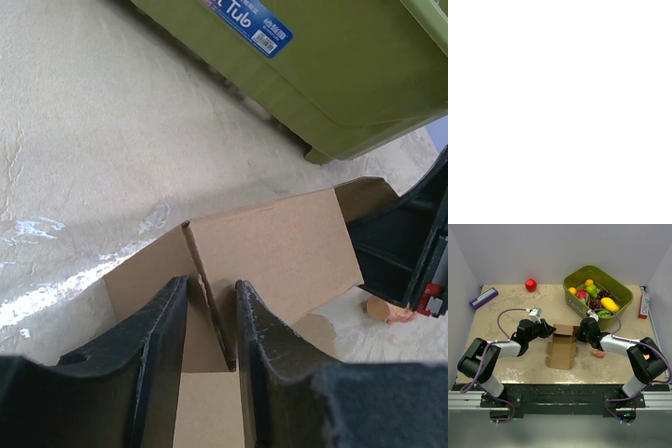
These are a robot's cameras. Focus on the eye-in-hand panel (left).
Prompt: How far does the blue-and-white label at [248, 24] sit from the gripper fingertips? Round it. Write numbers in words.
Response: Twenty centimetres

